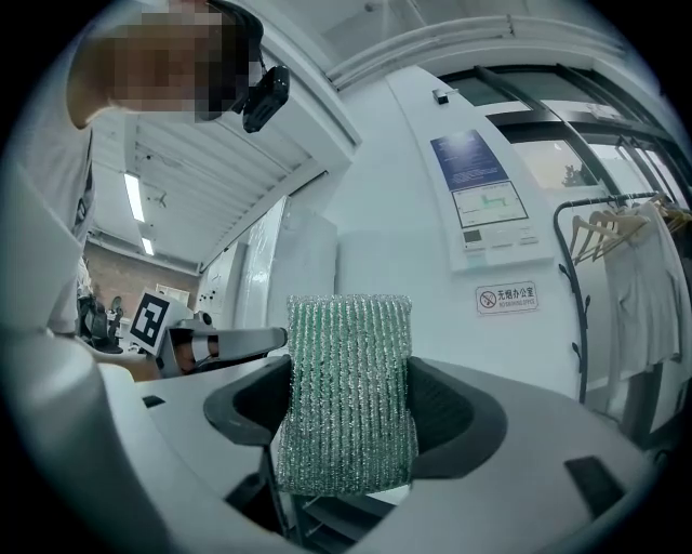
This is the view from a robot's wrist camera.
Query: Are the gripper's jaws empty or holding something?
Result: They are holding something.
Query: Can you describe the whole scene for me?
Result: A wide, round fisheye view shows a gripper with dark jaws pinching a shiny ribbed sponge in the middle. Behind it are white walls with a poster and a no-smoking sign, and a rack with wooden hangers and pale clothing stands by the windows on the right. At the left there is a black-and-white square marker, and a person whose face is pixelated is at the upper left.
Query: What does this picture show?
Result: A gripper holds a glittery green and silver scrubbing sponge in a white room, with a wall notice and a clothes rack behind it.
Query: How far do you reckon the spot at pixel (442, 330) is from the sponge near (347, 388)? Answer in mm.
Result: ~651 millimeters
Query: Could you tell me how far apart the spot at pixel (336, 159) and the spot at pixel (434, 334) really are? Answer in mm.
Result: ~1400 millimeters
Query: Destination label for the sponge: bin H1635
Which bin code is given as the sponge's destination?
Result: H1635
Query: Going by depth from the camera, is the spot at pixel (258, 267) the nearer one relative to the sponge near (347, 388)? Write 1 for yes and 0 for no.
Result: 0
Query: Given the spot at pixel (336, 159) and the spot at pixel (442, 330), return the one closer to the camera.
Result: The spot at pixel (442, 330)
